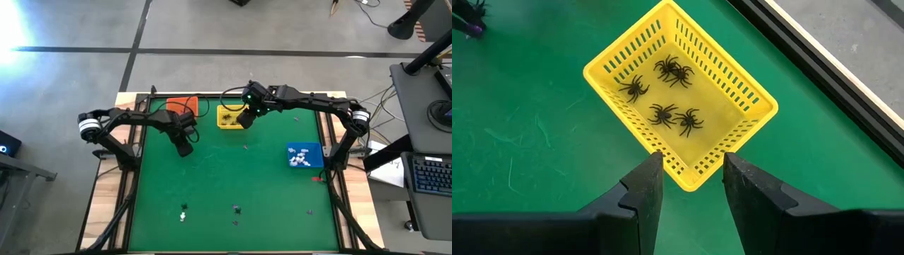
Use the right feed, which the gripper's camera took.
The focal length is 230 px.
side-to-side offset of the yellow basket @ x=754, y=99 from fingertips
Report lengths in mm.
The horizontal offset in the image from the tool tip to the yellow basket @ x=754, y=99 is 64 mm right.
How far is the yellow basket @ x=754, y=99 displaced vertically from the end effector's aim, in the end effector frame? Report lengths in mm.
The up/down offset of the yellow basket @ x=754, y=99 from the tool axis, in the gripper's frame, is 1 mm up.
